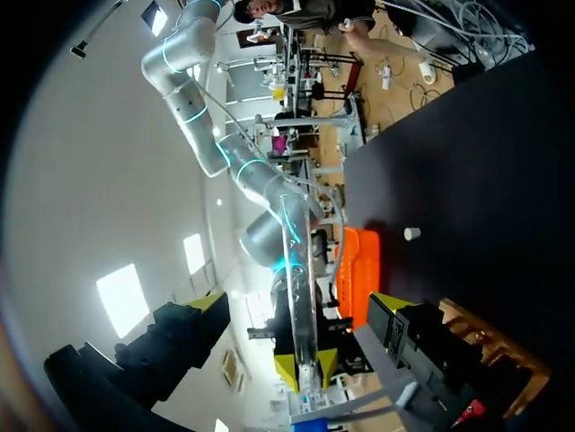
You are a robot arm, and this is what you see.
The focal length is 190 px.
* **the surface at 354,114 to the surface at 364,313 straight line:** 2.1 m
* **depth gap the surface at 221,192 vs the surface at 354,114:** 2.6 m
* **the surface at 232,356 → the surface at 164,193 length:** 3.7 m
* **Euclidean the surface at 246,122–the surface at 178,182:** 3.4 m
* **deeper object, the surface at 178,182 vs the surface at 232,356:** The surface at 232,356
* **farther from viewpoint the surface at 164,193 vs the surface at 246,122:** The surface at 246,122
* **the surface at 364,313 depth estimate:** 0.5 m
